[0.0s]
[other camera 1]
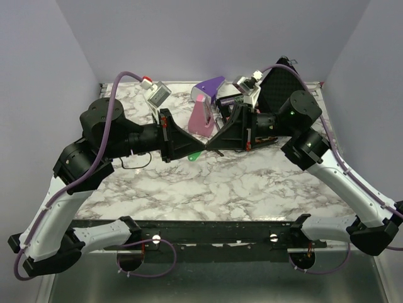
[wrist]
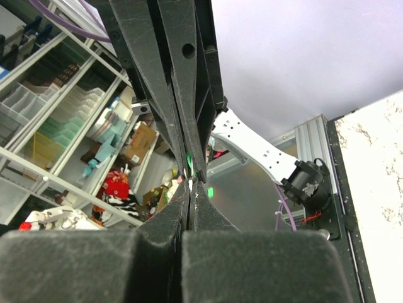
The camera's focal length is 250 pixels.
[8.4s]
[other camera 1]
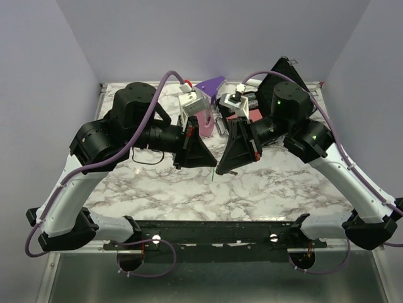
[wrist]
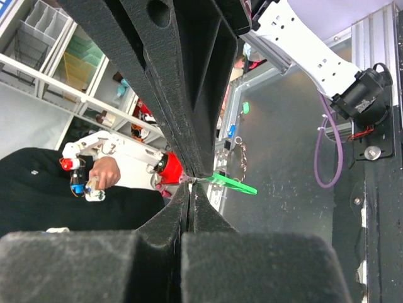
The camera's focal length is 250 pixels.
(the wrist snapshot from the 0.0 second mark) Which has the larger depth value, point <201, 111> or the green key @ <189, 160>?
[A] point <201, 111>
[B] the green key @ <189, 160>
[A]
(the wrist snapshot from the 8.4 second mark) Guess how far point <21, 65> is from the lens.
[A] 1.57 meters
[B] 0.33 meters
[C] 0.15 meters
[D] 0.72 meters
[A]
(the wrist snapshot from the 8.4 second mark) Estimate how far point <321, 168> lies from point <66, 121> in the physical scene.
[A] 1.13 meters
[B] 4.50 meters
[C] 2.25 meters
[C]
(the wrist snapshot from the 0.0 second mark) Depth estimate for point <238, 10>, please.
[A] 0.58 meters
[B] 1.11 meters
[A]
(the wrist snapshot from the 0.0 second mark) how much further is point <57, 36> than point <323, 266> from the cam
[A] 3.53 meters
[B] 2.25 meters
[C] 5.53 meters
[B]
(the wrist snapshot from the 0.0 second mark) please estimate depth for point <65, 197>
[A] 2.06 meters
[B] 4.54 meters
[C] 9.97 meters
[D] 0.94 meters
[A]
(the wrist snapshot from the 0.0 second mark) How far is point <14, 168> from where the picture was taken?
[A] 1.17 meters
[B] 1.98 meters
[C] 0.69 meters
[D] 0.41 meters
[B]
